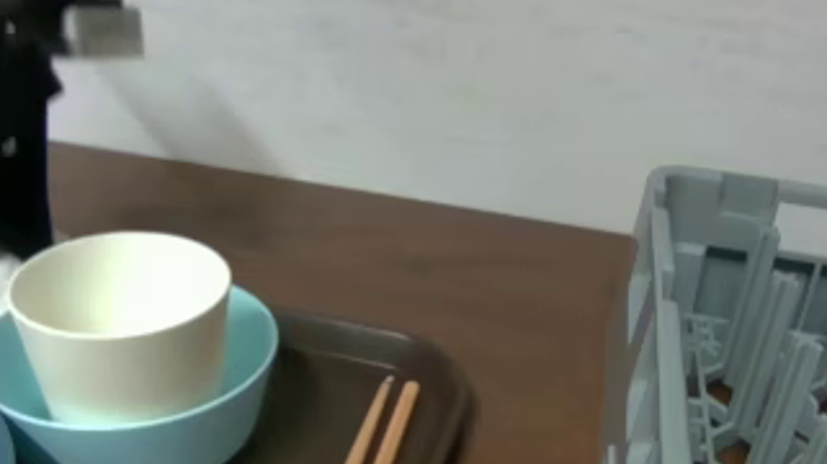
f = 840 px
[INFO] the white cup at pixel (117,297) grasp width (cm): 6.5
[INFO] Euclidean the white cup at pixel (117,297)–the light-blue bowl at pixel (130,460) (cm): 6.7
